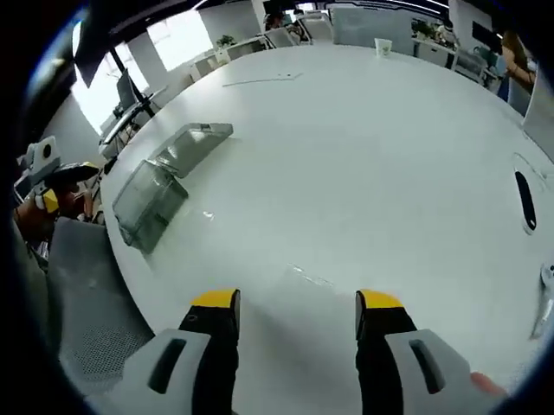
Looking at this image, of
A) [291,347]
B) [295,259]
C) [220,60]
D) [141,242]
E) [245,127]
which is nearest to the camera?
[291,347]

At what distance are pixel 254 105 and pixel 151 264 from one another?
1.163 ft

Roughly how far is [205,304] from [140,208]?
0.216 metres

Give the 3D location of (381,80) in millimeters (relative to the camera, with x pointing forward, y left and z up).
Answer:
(317, -219, 312)

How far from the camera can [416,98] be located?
26.1cm

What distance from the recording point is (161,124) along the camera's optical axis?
0.493 m

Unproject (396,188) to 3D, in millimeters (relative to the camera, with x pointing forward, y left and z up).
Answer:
(172, -113, 23)

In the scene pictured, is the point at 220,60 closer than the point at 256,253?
No

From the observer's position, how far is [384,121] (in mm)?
231

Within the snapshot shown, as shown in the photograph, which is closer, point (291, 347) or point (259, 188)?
point (291, 347)

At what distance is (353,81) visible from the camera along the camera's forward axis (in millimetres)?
325

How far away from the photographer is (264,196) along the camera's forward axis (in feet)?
0.665

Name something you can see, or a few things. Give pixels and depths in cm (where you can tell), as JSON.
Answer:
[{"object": "white table", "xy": [363, 164], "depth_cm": 19.6}, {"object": "grey mesh chair", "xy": [82, 328]}, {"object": "black pen", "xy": [525, 188]}, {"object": "divider", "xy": [299, 278], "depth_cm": 14.9}]

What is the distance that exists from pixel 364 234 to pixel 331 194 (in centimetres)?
5.5

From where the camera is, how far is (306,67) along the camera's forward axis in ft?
1.434

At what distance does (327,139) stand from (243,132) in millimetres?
146

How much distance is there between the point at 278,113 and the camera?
29.5cm

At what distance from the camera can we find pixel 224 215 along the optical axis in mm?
202
